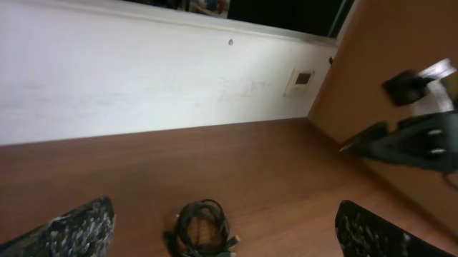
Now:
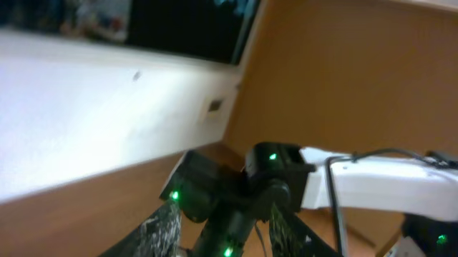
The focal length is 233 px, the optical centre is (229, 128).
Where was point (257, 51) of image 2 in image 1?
[360, 20]
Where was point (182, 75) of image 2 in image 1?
[273, 44]
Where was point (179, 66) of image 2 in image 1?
[271, 35]
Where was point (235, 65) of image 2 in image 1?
[332, 38]
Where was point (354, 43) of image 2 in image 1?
out of view
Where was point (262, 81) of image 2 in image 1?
[361, 54]
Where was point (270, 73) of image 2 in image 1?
[372, 45]
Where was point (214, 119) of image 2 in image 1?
[301, 93]
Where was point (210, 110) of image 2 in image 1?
[298, 82]
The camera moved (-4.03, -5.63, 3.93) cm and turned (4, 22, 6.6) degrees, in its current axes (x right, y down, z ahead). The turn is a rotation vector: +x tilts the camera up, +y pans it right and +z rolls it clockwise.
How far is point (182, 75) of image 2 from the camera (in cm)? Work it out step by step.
Match in image 1: (273, 44)
Lens distortion: small
Without the rotation = (273, 44) rotated by (-4, -22, -6.6) degrees = (174, 62)
Parallax in y = 62 − 75 = -13 px
Pixels from centre = 62 − 128 = -66 px
Depth = (focal length × move down − pixels from centre × move ahead) / parallax = (233 × (-5.63) − (-66) × 3.93) / (-13) = (-1311.79 − (-259.38)) / (-13) = -1052.41 / (-13) = 81.0 cm
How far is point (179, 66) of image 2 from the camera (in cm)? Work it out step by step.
Match in image 1: (271, 35)
Lens distortion: small
Without the rotation = (271, 35) rotated by (-4, -22, -6.6) degrees = (171, 53)
Parallax in y = 53 − 66 = -13 px
Pixels from centre = 53 − 128 = -75 px
Depth = (focal length × move down − pixels from centre × move ahead) / parallax = (233 × (-5.63) − (-75) × 3.93) / (-13) = (-1311.79 − (-294.75)) / (-13) = -1017.04 / (-13) = 78.2 cm
